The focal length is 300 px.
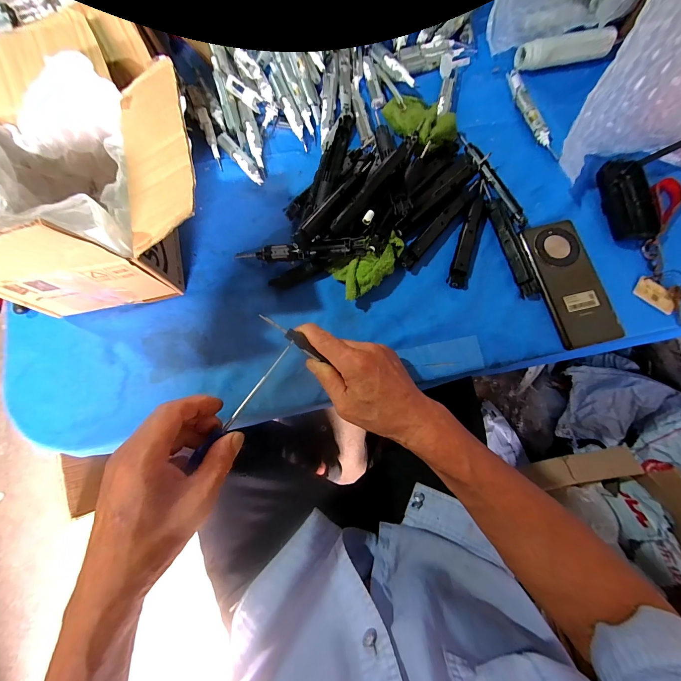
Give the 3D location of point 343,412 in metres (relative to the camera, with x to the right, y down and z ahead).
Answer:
(0.003, 0.070, 0.290)

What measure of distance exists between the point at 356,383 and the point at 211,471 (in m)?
0.141

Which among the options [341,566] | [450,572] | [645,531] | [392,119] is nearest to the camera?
[341,566]

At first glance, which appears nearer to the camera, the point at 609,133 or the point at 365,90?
the point at 609,133

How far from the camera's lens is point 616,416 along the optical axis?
2.428 feet

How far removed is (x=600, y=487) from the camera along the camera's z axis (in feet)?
2.288

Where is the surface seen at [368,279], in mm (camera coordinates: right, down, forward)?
(33, -72, 350)

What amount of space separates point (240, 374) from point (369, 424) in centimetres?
16.7

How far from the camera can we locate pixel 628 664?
0.202 meters

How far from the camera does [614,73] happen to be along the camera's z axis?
301 millimetres

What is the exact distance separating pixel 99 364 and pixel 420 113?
53.0 cm

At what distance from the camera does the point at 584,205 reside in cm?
39.5

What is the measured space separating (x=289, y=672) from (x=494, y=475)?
0.891 ft

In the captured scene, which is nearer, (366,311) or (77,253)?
(77,253)

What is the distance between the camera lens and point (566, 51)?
0.432 meters

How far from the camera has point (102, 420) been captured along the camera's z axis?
0.348m

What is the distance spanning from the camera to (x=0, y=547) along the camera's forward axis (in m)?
0.866

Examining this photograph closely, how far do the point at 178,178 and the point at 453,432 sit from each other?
34.5 centimetres

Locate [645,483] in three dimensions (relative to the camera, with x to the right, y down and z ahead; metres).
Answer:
(0.686, 0.320, 0.662)

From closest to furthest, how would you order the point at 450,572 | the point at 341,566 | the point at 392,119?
the point at 341,566 < the point at 450,572 < the point at 392,119

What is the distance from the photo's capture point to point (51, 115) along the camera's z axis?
0.320m

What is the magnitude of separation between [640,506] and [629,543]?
9.2 cm

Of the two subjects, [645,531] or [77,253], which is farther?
[645,531]
